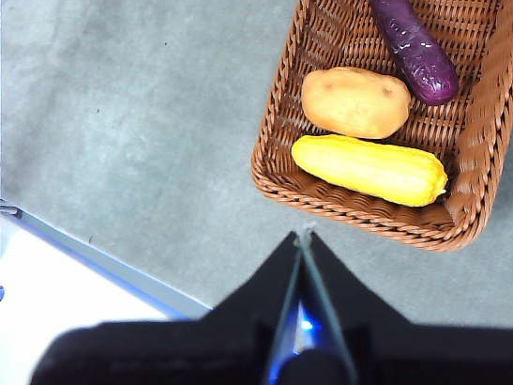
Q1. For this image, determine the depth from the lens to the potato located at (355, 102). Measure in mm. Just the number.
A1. 333

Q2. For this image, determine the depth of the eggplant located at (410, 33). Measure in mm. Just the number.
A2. 344

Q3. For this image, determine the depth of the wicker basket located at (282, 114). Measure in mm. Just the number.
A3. 374

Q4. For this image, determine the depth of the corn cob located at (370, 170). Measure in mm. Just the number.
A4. 337

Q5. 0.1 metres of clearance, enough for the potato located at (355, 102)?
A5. yes

